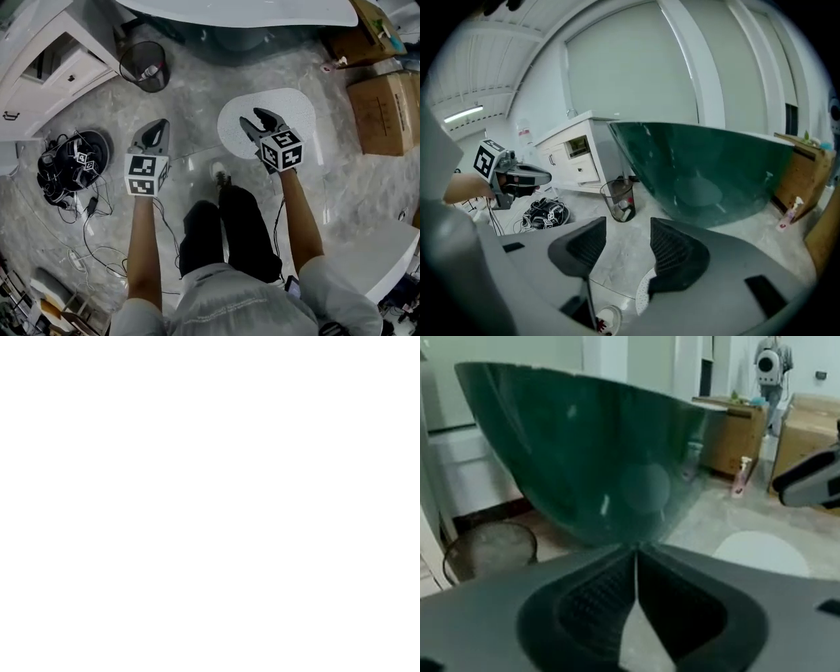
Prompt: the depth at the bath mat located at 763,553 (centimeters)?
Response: 78.0

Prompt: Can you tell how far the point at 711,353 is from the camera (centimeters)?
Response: 190.8

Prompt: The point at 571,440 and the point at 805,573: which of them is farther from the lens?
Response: point at 805,573

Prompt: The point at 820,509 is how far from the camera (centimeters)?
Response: 98.1

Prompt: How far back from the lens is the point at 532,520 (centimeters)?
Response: 95.9

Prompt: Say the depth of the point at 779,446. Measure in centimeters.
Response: 100.2

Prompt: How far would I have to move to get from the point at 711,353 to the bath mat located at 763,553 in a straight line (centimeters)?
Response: 234.4

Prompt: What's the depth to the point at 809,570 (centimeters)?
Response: 66.0

